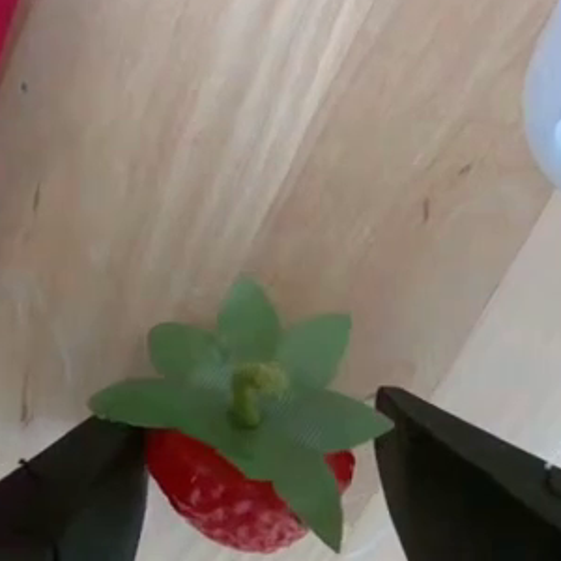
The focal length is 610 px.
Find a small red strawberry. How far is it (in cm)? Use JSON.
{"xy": [245, 479], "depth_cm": 8.9}
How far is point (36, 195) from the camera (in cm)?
9.8
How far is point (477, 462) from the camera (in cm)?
7.4
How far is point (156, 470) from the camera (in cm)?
9.6
